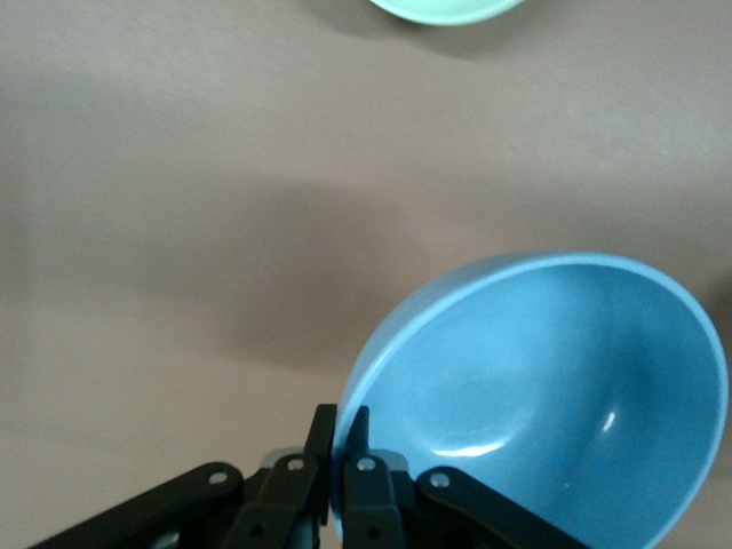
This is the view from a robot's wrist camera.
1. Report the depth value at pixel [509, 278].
Depth: 16.2cm.
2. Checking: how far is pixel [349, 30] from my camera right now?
26.2cm, roughly.
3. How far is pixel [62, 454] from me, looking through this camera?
The depth is 35.3cm.
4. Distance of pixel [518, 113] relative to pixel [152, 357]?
It comes to 30.7cm.
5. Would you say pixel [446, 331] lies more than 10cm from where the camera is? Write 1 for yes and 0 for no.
1
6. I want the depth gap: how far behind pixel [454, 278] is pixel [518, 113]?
by 14.3cm
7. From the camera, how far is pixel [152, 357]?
Estimated at 32.8cm.
